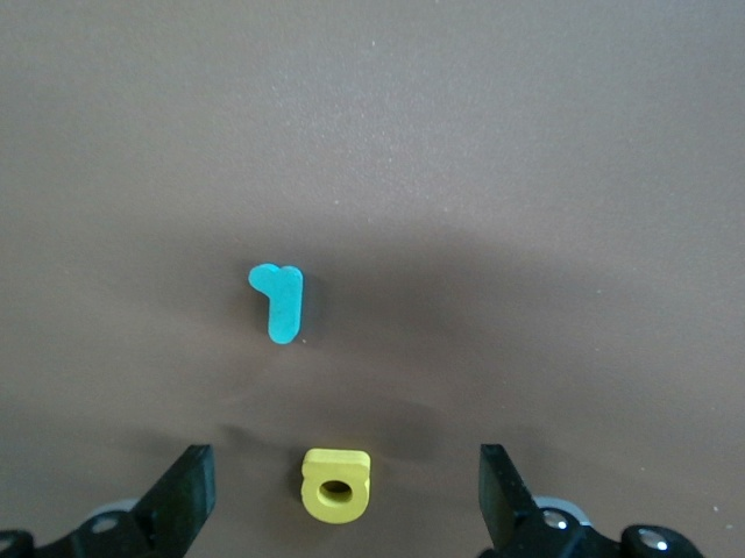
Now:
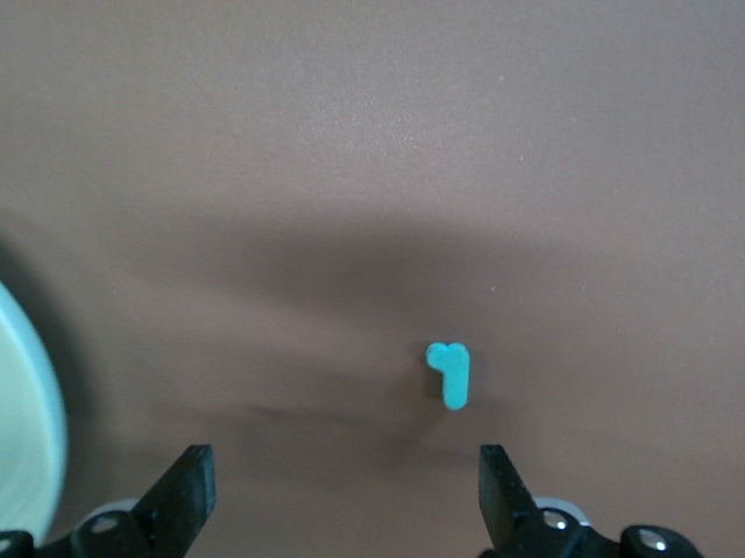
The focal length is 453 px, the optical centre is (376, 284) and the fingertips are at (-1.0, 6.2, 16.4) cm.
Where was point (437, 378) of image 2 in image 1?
[265, 305]
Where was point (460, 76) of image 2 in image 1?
out of view
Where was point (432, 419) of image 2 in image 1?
[260, 356]
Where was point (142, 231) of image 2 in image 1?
out of view
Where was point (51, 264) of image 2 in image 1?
out of view
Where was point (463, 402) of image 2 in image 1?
[292, 336]
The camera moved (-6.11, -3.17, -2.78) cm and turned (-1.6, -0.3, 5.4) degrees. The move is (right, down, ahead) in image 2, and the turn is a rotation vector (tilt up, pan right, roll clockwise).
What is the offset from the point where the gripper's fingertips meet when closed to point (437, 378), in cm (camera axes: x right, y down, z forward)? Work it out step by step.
In image 1: (265, 305)
Lens distortion: small
Corrected for the turn = (265, 305) rotated by (1.6, 0.3, -5.4) degrees = (270, 303)
Disparity in x = 270 - 437 = -167 px
Pixels from centre = 270 - 376 = -106 px
Depth = (focal length * move right - pixels from centre * move ahead) / disparity = (453 * (-6.11) - (-106) * (-2.78)) / (-167) = (-2767.83 - 294.68) / (-167) = -3062.51 / (-167) = 18.3 cm
Right of the camera = (x - centre x) * depth / focal length = (437 - 376) * 18.3 / 453 = 2.5 cm
Down from the camera = (y - centre y) * depth / focal length = (378 - 284) * 18.3 / 453 = 3.8 cm
From the fingertips = (right, down, depth) - fingertips = (2.5, 3.8, 18.3) - (-1.0, 6.2, 16.4) = (3.5, -2.4, 1.9) cm
Is that point where the fingertips would close? no
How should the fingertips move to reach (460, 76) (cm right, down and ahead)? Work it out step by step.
In image 1: out of view, so can't triangulate
Estimated depth: about 16.1 cm
Right of the camera = (x - centre x) * depth / focal length = (460 - 376) * 16.1 / 453 = 3.0 cm
Down from the camera = (y - centre y) * depth / focal length = (76 - 284) * 16.1 / 453 = -7.4 cm
From the fingertips = (right, down, depth) - fingertips = (3.0, -7.4, 16.1) - (-1.0, 6.2, 16.4) = (4.0, -13.6, -0.3) cm
Is that point where the fingertips would close? no
